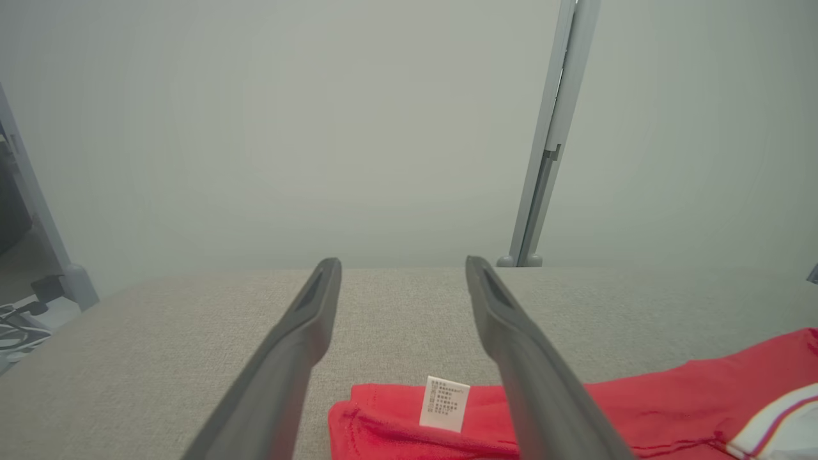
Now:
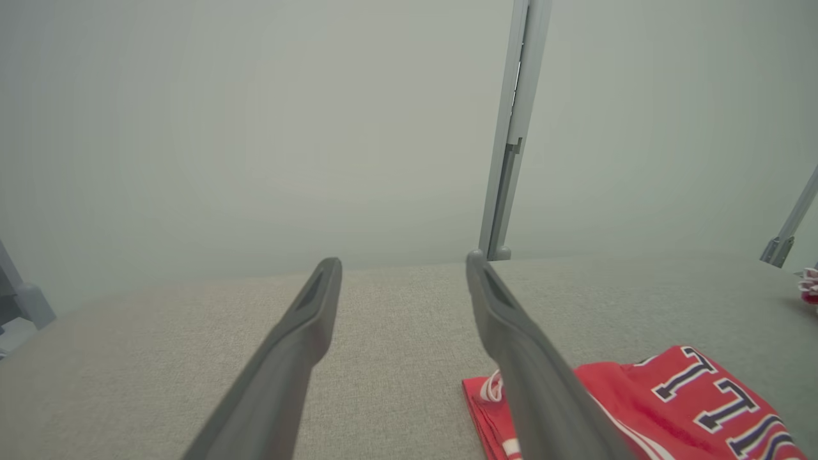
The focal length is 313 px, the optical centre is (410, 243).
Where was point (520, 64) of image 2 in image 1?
[562, 70]
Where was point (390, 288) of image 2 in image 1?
[428, 287]
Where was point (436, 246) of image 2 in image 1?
[466, 251]
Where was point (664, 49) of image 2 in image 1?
[713, 58]
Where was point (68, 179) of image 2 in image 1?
[123, 169]
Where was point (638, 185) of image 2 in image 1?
[679, 197]
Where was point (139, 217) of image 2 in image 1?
[186, 208]
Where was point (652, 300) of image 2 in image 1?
[698, 315]
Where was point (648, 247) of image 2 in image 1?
[687, 263]
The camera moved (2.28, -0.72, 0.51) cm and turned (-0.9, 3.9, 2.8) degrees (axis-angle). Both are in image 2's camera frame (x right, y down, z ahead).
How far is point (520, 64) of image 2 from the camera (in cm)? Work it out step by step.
In image 1: (562, 70)
Lens distortion: small
Corrected for the turn = (562, 70) rotated by (0.9, -3.9, -2.8) degrees = (529, 62)
Shift in x = 529 - 520 = 9 px, too small to triangulate
Estimated depth ≈ 62.0 cm
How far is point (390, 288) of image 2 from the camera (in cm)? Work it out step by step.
In image 1: (428, 287)
Lens distortion: small
Corrected for the turn = (428, 287) rotated by (0.9, -3.9, -2.8) degrees = (409, 282)
Shift in x = 409 - 390 = 19 px
Pixels from centre = 409 - 410 = -1 px
Depth = (focal length × move right - pixels from centre × move ahead) / shift = (313 × 2.28 - (-1) × 0.51) / 19 = (713.64 - (-0.51)) / 19 = 714.15 / 19 = 37.6 cm
